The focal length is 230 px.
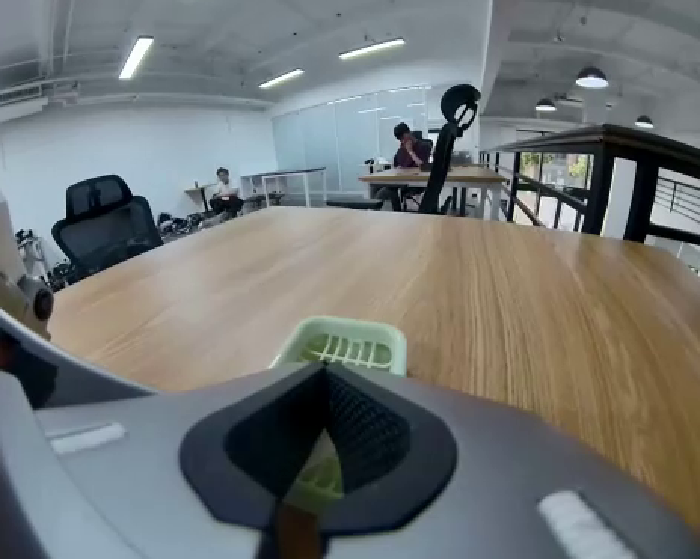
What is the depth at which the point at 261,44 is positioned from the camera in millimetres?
2926

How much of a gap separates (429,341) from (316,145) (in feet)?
19.389

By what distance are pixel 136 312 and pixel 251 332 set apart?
7.43 inches

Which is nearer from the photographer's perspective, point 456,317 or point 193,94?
point 456,317

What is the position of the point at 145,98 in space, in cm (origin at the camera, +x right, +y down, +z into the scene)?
(-389.9, -340.1, 253.9)

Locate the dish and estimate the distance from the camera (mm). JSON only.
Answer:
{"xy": [346, 348], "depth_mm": 172}

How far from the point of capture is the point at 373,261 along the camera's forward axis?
33.9 centimetres

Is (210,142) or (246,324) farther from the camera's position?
(210,142)

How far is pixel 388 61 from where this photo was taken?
3490 mm

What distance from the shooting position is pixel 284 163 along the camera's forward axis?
18.143 feet

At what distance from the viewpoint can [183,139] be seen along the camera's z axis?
11.857ft

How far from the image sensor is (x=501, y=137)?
185.63 inches

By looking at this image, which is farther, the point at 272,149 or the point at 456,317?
the point at 272,149

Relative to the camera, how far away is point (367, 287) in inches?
10.98

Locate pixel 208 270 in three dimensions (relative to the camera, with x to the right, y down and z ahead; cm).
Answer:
(-23.4, -1.1, 33.7)

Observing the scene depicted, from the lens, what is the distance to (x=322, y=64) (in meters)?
3.856

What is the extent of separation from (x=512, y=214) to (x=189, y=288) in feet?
6.434

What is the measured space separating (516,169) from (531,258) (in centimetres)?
156.2
